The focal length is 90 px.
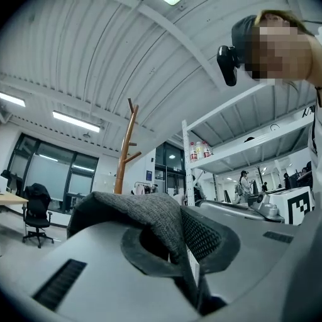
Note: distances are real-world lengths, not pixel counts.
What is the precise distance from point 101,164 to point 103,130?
1355 millimetres

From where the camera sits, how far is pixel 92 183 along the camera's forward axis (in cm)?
321.6

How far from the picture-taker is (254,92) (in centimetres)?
44.7

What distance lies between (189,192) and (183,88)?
5.804 ft

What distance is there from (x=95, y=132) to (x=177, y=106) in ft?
8.325

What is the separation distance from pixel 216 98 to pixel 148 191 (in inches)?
147.46

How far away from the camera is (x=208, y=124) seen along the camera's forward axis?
2.946ft

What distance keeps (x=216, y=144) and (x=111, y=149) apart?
3.722 meters

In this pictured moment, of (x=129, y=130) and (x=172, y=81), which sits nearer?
(x=129, y=130)

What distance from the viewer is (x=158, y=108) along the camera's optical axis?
195.1cm

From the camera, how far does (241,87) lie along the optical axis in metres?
1.042

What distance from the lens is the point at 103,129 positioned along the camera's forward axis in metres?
2.606

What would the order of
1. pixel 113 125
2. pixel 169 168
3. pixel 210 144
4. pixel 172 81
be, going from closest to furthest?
pixel 210 144
pixel 172 81
pixel 113 125
pixel 169 168

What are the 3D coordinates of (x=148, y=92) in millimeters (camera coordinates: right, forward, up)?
(-286, 1620, 1304)

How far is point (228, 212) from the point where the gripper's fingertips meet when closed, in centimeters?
7.6

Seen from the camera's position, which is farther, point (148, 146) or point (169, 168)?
point (169, 168)

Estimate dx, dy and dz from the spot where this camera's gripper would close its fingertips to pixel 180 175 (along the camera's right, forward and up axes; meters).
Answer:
(1.227, 5.855, -0.863)

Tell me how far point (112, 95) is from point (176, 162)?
524.6cm

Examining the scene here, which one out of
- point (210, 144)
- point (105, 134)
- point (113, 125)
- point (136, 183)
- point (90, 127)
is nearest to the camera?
point (210, 144)

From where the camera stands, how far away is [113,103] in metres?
1.821

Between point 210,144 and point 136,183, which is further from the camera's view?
point 136,183

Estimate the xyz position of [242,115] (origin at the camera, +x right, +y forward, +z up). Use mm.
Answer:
(825, 712, 486)

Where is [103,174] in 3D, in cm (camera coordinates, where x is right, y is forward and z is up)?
(-186.4, 291.8, -42.9)

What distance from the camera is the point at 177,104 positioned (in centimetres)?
181.5

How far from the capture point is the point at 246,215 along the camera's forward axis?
9.2cm

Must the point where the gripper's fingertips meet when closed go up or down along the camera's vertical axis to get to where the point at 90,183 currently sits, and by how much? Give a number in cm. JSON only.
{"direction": "down", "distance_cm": 77.8}

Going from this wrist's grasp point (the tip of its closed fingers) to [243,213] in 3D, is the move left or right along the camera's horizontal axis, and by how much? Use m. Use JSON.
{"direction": "right", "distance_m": 0.089}
